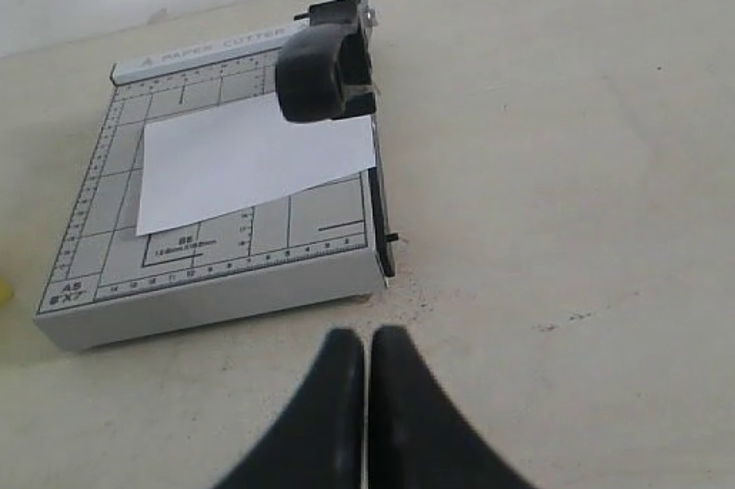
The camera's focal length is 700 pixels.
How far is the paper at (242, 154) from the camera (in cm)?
41.0
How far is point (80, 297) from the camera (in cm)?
35.4
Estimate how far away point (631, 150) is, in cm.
39.0
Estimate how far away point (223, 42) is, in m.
0.495
